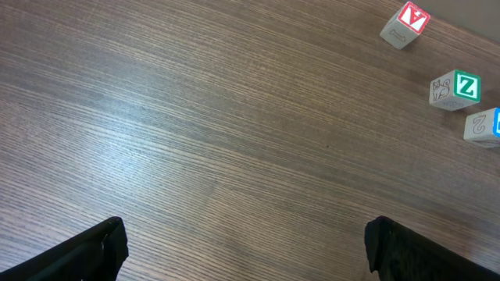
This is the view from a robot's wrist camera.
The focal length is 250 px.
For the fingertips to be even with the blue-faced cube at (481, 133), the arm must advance 16.6 centimetres.
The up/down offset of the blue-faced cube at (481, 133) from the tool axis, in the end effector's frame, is 3.4 centimetres down.
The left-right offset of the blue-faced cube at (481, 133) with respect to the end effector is 23.9 centimetres to the right.
